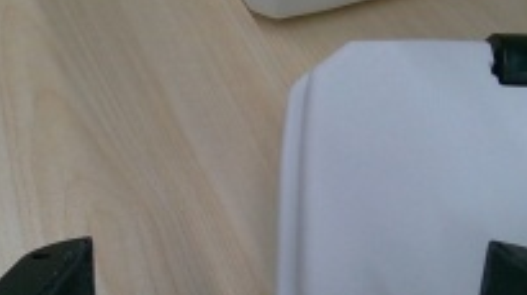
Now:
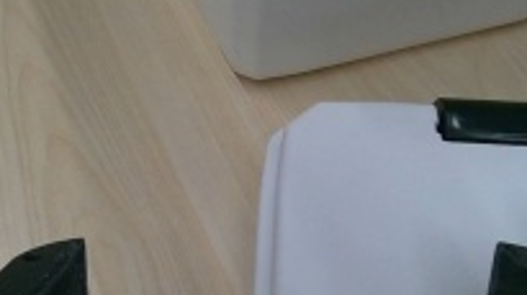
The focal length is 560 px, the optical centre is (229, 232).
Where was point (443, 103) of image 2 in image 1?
[499, 40]
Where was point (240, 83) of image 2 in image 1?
[255, 22]
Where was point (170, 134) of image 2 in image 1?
[175, 85]
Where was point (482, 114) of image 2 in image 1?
out of view
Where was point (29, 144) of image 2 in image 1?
[14, 100]
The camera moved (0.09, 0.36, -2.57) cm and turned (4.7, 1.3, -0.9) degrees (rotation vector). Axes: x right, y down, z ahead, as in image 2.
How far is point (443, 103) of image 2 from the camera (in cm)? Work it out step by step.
Same point in image 1: (499, 40)
Lens distortion: small
Without the rotation = (499, 40) rotated by (-4.7, -1.3, 0.9) degrees = (480, 96)
Shift in x = 480 − 443 = 37 px
Pixels from centre = 480 − 229 = 251 px
Depth = (focal length × move right − pixels from centre × move ahead) ÷ shift = (560 × 0.09 − 251 × (-2.57)) ÷ 37 = (50.4 − (-645.07)) ÷ 37 = 695.47 ÷ 37 = 18.8 cm
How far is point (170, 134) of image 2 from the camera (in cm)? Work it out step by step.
Same point in image 1: (175, 85)
Lens distortion: small
Without the rotation = (175, 85) rotated by (-4.7, -1.3, 0.9) degrees = (165, 132)
Shift in x = 165 − 170 = -5 px, too small to triangulate
Depth ≈ 21.6 cm
